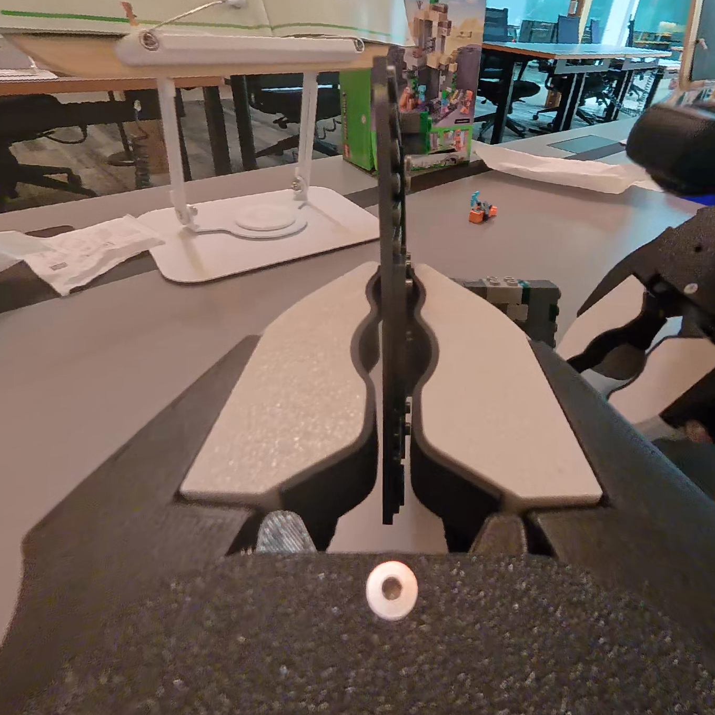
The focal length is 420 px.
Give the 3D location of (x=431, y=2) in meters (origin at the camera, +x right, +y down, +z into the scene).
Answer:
(0.097, -0.465, 0.483)

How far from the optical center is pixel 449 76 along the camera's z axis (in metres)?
0.55

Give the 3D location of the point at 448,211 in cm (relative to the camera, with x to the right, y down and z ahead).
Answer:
(11.5, -18.6, 49.8)

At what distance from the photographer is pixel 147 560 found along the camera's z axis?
0.204 ft

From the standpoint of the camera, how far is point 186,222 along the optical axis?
0.41 meters

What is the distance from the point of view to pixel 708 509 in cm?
6.3

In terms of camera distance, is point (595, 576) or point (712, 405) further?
point (712, 405)

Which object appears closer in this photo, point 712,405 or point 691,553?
point 691,553

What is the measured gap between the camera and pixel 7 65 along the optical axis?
128.5 cm

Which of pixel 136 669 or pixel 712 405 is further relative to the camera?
pixel 712 405

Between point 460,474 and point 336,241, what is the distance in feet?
1.24

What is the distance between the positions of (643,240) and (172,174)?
50.4 centimetres

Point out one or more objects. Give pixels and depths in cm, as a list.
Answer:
- green set box (432, 56): 52.4 cm
- grey table (86, 383): 27.9 cm
- white stand (255, 225): 42.4 cm
- dark grey baseplate (390, 187): 9.8 cm

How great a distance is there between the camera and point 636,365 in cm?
25.8

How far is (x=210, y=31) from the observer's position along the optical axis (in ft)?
0.97

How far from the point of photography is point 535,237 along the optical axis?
0.45 metres

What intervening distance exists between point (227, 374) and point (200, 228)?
15.02 inches

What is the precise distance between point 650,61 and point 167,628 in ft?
17.65
